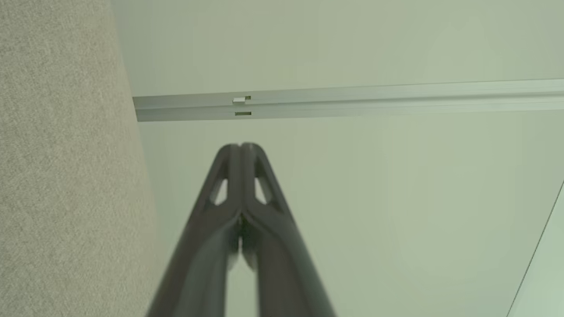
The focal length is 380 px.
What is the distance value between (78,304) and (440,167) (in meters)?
0.803

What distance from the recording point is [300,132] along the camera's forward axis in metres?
0.838

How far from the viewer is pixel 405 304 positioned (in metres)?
1.127

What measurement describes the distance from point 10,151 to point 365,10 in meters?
0.645

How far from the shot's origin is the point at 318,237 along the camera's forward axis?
0.992 m

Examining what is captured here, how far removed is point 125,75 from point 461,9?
60.9 centimetres

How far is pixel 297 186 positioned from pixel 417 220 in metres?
0.301

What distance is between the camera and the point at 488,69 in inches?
31.01

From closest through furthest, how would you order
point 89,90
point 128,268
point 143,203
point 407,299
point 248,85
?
point 89,90, point 128,268, point 143,203, point 248,85, point 407,299

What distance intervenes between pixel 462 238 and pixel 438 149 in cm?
27.1

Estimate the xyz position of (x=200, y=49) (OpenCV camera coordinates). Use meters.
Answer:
(-0.155, -0.211, 0.710)

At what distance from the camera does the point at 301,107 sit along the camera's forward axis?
80.6cm

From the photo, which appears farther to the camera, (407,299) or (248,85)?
(407,299)

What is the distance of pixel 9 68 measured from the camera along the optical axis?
7.74 inches

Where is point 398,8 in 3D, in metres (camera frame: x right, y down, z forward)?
(0.208, -0.272, 0.704)

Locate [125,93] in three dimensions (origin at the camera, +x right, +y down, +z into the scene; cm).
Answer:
(-17.6, -7.3, 40.8)

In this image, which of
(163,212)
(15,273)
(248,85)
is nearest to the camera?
(15,273)

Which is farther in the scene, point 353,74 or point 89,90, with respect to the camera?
point 353,74

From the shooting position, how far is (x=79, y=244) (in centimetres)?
28.0

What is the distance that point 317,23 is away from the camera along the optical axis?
0.705 m

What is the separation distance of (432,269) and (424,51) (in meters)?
0.587

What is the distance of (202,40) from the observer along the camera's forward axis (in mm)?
702

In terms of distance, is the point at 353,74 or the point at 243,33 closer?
the point at 243,33
